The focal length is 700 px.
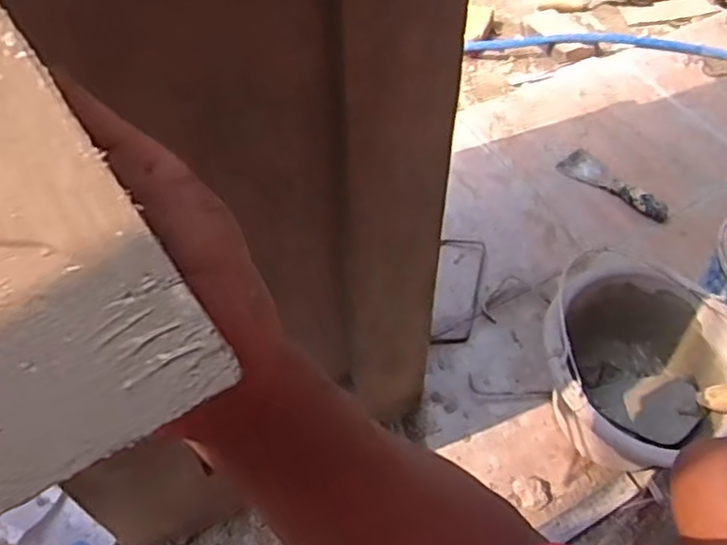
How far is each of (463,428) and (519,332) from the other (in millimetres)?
154

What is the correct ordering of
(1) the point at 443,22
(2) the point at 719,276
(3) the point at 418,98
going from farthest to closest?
(2) the point at 719,276
(3) the point at 418,98
(1) the point at 443,22

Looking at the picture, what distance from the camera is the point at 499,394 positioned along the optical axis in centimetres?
88.7

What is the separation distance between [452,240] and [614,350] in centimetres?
29.3

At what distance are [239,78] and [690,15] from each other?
1301 millimetres

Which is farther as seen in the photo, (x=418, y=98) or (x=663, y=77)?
(x=663, y=77)

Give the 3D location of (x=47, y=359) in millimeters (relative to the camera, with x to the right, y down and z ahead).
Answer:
(-76, 21, 185)

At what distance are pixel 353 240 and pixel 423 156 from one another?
91mm

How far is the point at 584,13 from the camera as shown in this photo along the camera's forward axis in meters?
1.446

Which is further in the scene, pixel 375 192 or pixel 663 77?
pixel 663 77

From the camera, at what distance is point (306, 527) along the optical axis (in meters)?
0.319

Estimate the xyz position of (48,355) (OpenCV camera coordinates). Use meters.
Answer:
(-0.076, 0.020, 0.185)

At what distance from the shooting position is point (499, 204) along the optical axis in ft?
3.475

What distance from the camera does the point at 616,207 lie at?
40.80 inches

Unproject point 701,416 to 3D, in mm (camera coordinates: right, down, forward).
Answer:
(386, 165, 766)

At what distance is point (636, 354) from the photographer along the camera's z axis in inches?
33.67

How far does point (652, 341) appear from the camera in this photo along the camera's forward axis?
84.3cm

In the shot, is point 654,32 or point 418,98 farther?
point 654,32

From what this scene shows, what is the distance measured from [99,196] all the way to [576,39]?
132.0 centimetres

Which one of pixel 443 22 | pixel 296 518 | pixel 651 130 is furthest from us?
pixel 651 130

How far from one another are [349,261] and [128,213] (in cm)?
41.6

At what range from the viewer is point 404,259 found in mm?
616

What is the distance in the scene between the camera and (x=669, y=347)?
84.0 centimetres
